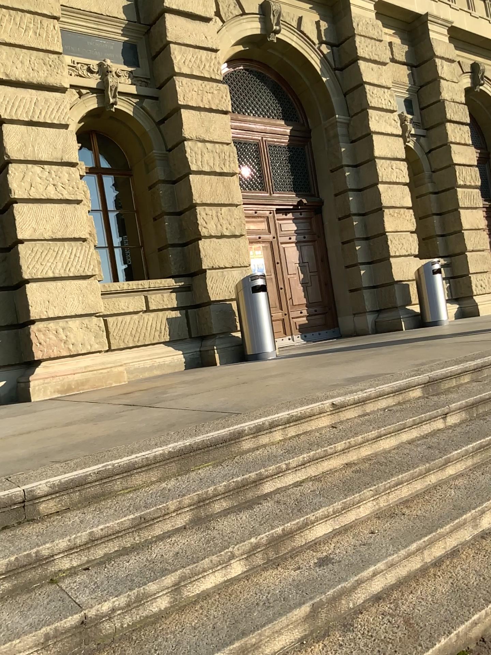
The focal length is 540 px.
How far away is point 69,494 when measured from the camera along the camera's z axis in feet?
7.56

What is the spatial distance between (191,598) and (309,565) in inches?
18.0

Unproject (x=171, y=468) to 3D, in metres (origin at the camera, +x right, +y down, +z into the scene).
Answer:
(-0.34, 0.69, 2.55)

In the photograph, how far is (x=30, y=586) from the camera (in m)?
1.85

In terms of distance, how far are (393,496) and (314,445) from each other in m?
0.52

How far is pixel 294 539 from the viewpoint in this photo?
7.28 ft

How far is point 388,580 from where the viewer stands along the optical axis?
207 centimetres

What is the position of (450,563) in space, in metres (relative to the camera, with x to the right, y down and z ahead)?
(0.83, 0.97, 2.18)

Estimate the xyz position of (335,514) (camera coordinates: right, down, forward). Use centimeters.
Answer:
(39, 84, 236)

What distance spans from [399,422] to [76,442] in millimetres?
1853

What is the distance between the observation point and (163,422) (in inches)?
121

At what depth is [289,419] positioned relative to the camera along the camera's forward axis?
3100 mm

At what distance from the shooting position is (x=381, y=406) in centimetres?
342

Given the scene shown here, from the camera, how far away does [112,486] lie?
2373mm

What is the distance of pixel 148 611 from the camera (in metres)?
1.83

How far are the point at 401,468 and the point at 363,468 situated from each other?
0.61 ft

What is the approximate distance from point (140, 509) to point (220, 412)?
106cm
